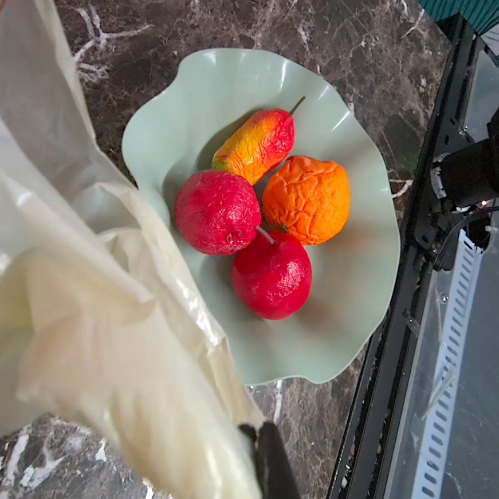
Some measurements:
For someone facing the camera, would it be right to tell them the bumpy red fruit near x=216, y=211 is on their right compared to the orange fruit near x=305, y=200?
Yes.
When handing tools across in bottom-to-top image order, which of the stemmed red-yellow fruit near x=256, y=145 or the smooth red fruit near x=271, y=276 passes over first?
The smooth red fruit.
